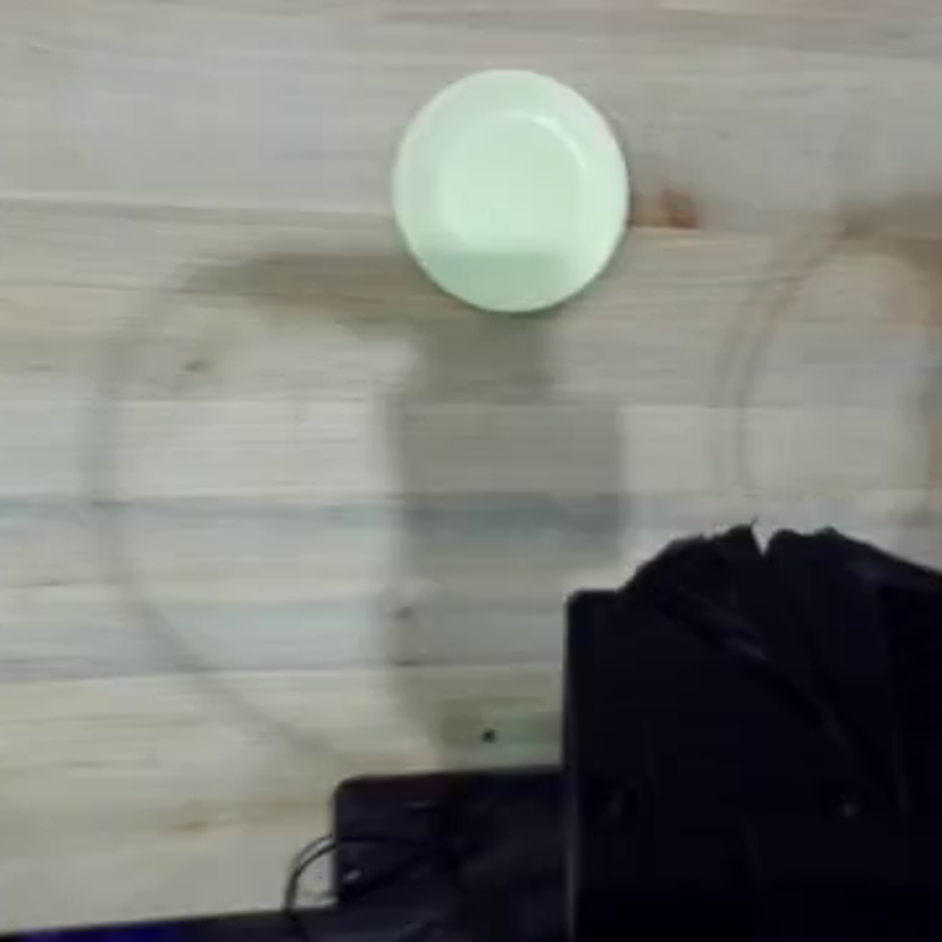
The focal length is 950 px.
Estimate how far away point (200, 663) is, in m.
0.48
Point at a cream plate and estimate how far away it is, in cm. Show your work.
Position in the image: (508, 160)
Opposite edges: (510, 71), (510, 310)
Size in pixels = 310 - 71 = 239 px
Real size ≈ 11.5 cm
Distance = focal length × real size / size in pixels = 950 × 11.5 / 239 = 45.7 cm
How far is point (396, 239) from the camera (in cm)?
47.1
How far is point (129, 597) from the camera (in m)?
0.47
